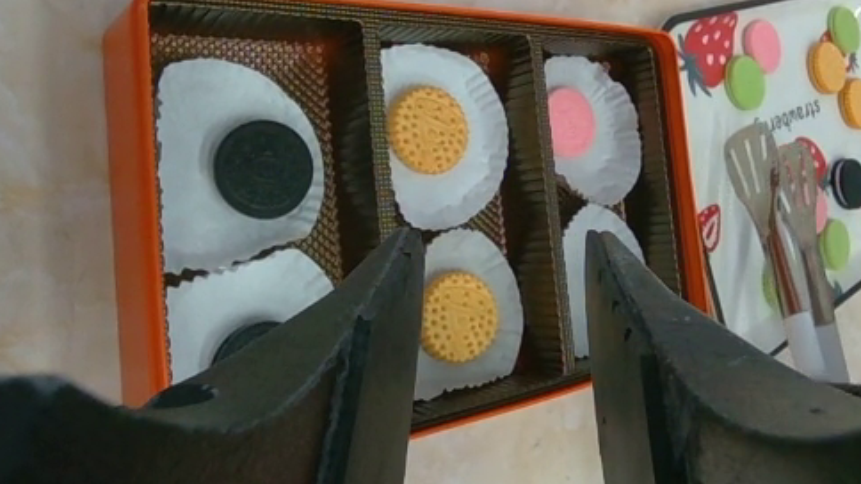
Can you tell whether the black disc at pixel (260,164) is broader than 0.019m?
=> yes
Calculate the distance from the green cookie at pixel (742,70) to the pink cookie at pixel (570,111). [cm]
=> 20.8
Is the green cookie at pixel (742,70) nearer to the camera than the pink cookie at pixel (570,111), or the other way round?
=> pink cookie
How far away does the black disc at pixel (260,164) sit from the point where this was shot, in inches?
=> 14.0
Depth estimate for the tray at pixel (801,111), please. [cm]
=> 67.3
